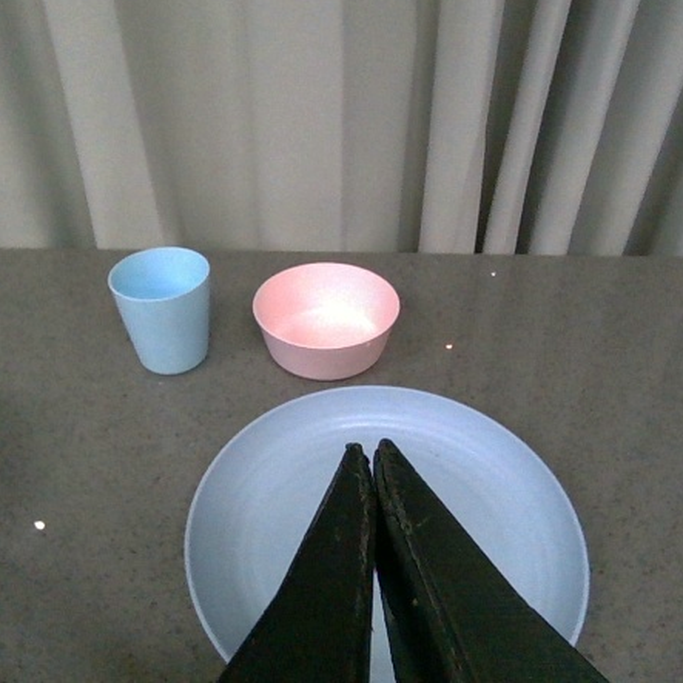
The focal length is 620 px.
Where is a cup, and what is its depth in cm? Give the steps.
Position in the image: (159, 285)
Edge pixels: (158, 247), (158, 373)
Size in the image = 373 - 247 = 126 px
Real size ≈ 10.4 cm
Distance from the camera = focal length × real size / size in the image = 620 × 10.4 / 126 = 51.2 cm
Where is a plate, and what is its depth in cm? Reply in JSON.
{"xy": [259, 494], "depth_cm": 38.8}
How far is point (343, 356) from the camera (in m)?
0.47
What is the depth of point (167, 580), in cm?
35.4
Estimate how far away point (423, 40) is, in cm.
54.4
